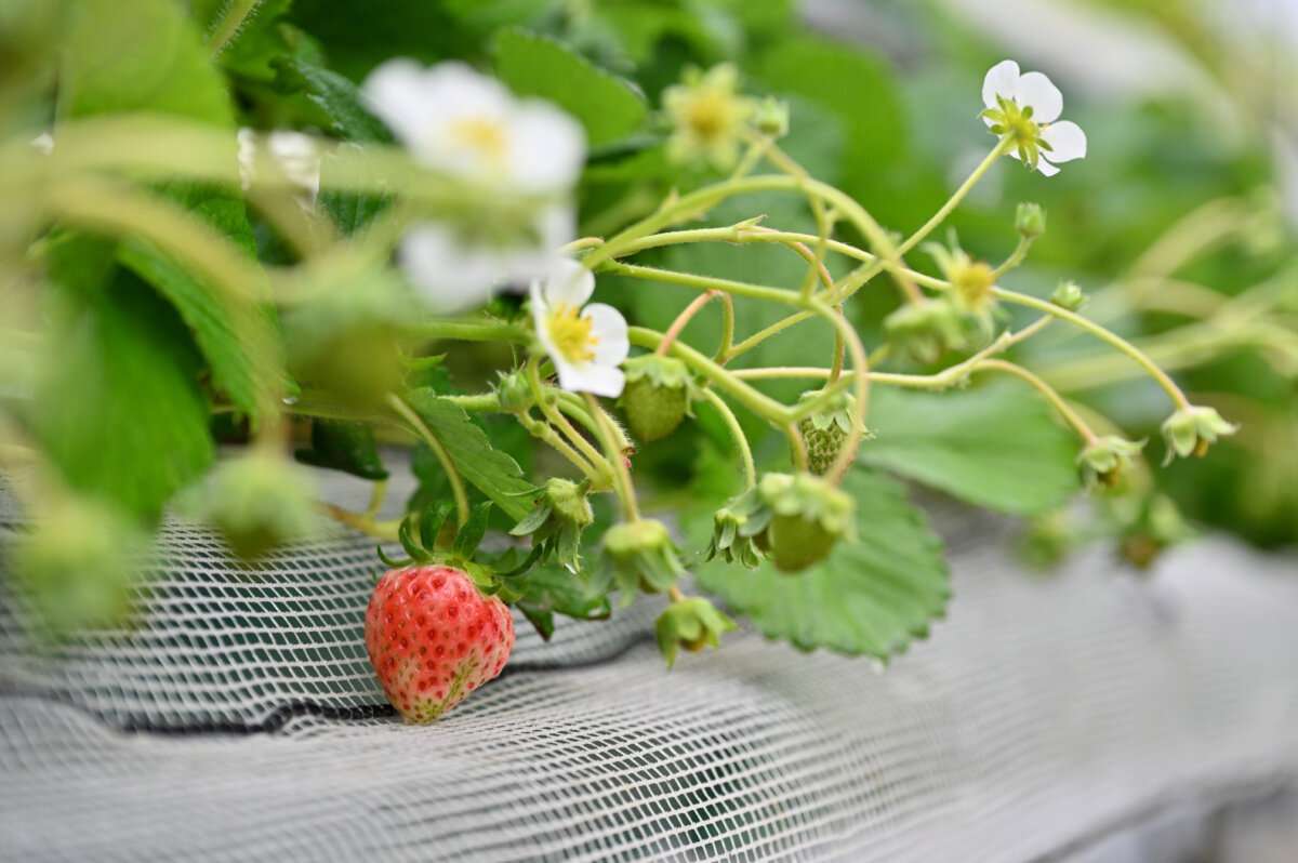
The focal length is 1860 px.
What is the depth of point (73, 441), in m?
0.297
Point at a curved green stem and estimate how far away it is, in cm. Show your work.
Pixel: (1103, 336)
Endpoints: (994, 287), (1189, 401)
Size in pixels = sqrt((1189 - 994)**2 + (401 - 287)**2) = 226 px
Actual size ~ 4.6 cm
Depth = focal length * actual size / size in pixels = 1860 * 4.6 / 226 = 37.9 cm
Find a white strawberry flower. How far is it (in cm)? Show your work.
Pixel: (480, 156)
Endpoints: (447, 63), (508, 280)
Size in pixels = sqrt((508 - 447)**2 + (280 - 63)**2) = 225 px
Actual size ~ 3.4 cm
Depth = focal length * actual size / size in pixels = 1860 * 3.4 / 225 = 28.1 cm
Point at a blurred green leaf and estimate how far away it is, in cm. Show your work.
Pixel: (121, 394)
Endpoints: (87, 240), (149, 518)
Size in pixels = sqrt((149 - 87)**2 + (518 - 240)**2) = 285 px
Actual size ~ 4.8 cm
Depth = focal length * actual size / size in pixels = 1860 * 4.8 / 285 = 31.3 cm
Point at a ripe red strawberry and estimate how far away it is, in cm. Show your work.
Pixel: (434, 638)
Endpoints: (434, 566), (434, 719)
Size in pixels = 719 - 566 = 153 px
Actual size ~ 3.2 cm
Depth = focal length * actual size / size in pixels = 1860 * 3.2 / 153 = 38.9 cm
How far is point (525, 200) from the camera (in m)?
0.278
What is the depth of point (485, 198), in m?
0.277
